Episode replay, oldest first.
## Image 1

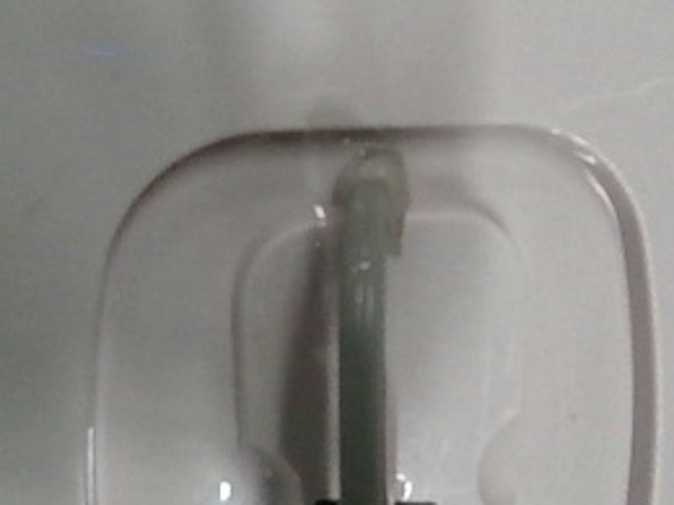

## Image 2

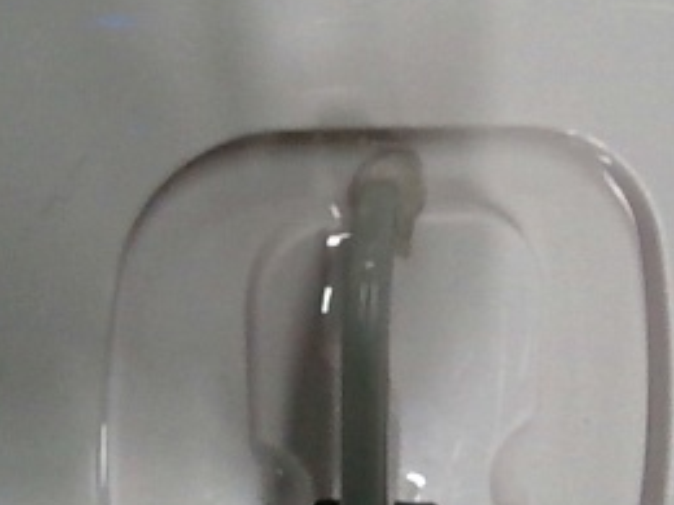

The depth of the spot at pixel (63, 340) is 15.5 cm.
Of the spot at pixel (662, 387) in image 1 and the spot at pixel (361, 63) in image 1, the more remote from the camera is the spot at pixel (662, 387) in image 1.
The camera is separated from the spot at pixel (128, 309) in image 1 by 16.5 cm.
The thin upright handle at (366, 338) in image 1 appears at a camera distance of 15.6 cm.
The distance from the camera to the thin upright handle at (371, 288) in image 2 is 15.4 cm.
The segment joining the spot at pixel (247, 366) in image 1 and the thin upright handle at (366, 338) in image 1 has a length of 2.4 cm.
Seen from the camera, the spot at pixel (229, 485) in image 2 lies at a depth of 16.8 cm.
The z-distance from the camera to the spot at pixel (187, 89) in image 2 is 14.7 cm.
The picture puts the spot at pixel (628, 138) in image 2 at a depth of 15.9 cm.
